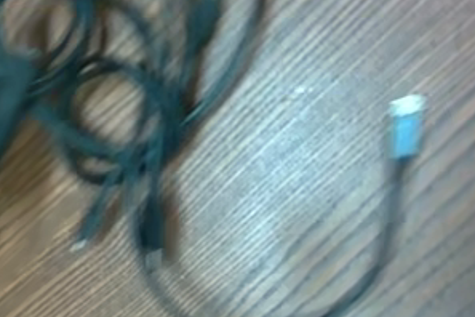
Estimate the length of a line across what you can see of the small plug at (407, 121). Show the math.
True size: about 3.2 cm
Edges: (407, 96), (407, 159)
Size in the image = 159 - 96 = 63 px
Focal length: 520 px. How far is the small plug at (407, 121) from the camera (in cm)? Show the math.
Depth = focal length * true size / size in the image = 520 * 3.2 / 63 = 26.4 cm
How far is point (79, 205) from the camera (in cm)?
33.4
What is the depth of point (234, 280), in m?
0.300
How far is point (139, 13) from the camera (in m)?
0.316
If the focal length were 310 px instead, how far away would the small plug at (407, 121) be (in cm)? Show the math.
Depth = focal length * true size / size in the image = 310 * 3.2 / 63 = 15.7 cm
